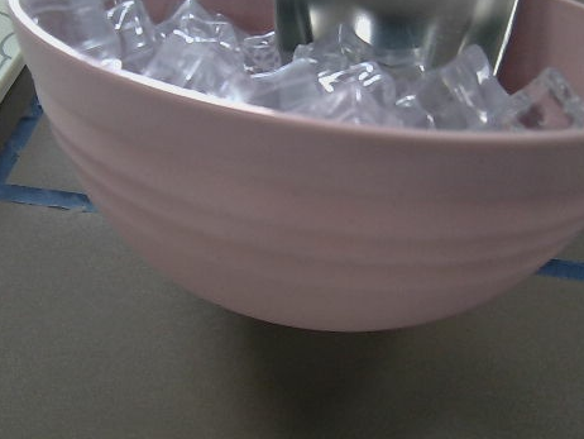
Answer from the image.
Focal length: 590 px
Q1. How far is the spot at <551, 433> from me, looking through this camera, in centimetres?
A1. Approximately 21.1 cm.

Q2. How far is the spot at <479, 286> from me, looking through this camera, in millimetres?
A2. About 145 mm from the camera.

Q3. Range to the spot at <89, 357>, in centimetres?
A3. It's 21.9 cm away.

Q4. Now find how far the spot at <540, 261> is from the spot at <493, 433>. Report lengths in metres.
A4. About 0.091 m, straight-line.

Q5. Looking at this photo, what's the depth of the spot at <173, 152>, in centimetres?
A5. Looks like 12.1 cm.

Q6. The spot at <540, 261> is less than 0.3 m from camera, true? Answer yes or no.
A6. Yes.

